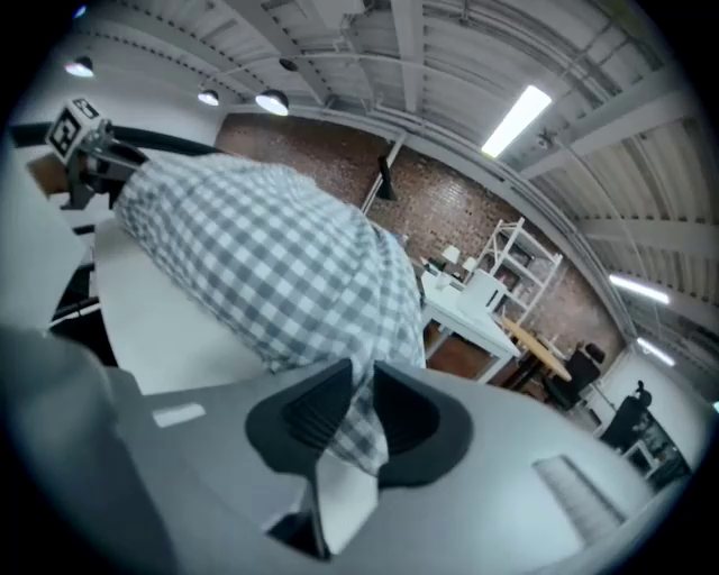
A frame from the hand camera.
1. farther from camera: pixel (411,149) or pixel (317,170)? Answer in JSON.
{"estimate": "pixel (317,170)"}
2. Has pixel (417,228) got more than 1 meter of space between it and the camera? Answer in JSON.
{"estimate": true}
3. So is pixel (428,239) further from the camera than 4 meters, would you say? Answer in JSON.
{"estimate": false}
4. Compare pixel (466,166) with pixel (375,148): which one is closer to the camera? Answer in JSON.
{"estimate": "pixel (466,166)"}
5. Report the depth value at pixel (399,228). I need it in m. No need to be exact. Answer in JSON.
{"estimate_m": 2.8}
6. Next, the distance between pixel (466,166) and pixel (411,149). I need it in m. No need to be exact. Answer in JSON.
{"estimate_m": 1.0}
